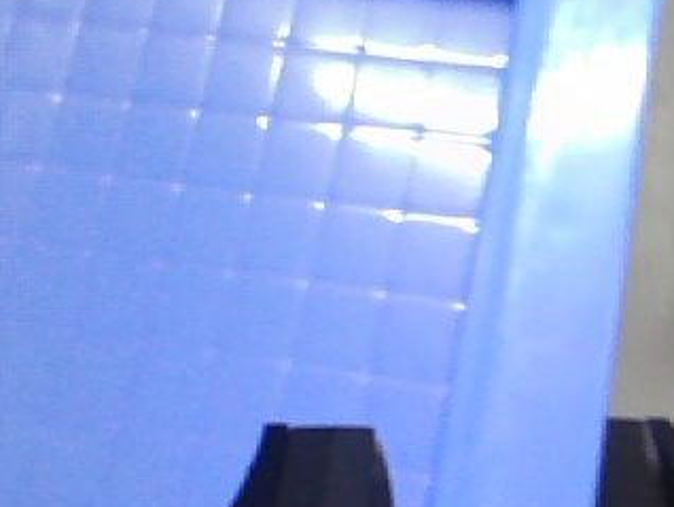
the spot at pixel (569, 499) vs the spot at pixel (62, 45) nearer camera:
spot at pixel (569, 499)
the gridded floor located at (100, 221) z distance from camera (inches):
11.4
camera-to-spot at pixel (344, 43) distance (inches):
12.1
the spot at pixel (187, 136) distance to camera (inches):
11.1
Distance (the spot at pixel (340, 478), the spot at pixel (62, 45)) (inches):
9.2
